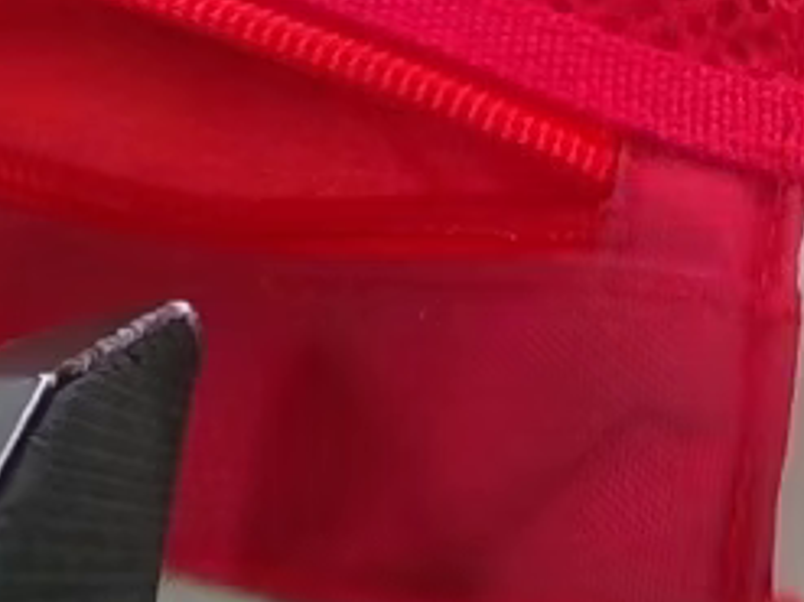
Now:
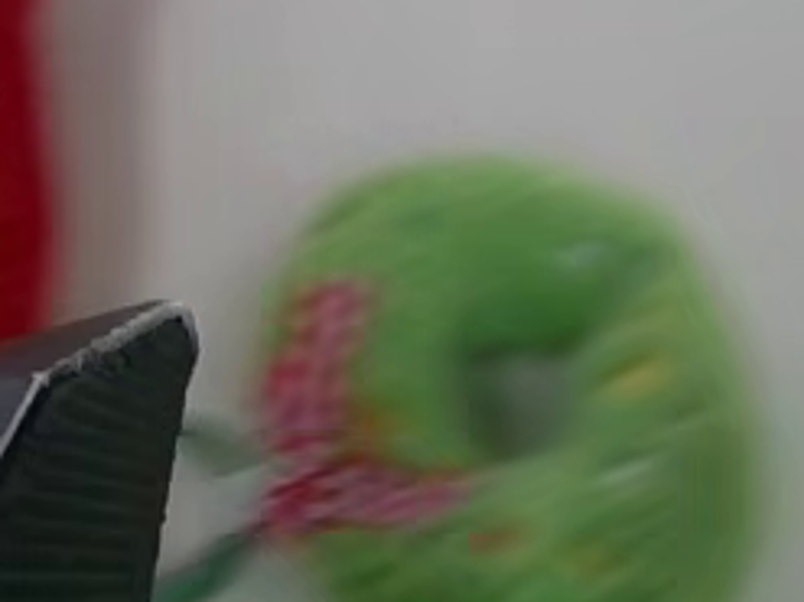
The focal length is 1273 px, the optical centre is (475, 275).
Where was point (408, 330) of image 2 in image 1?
out of view
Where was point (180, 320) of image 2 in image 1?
on the gripper
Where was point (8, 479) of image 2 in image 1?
on the gripper
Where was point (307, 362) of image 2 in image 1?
out of view
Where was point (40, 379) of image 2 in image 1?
on the gripper
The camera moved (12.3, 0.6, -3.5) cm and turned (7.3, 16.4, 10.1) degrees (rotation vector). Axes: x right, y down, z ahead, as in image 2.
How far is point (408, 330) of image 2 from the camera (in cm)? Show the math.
Match in image 1: out of view, so can't triangulate
Depth by eye ≈ 14.5 cm
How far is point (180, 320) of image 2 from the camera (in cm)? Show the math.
Match in image 1: it moves with the camera, so can't triangulate
Depth by eye ≈ 9.9 cm
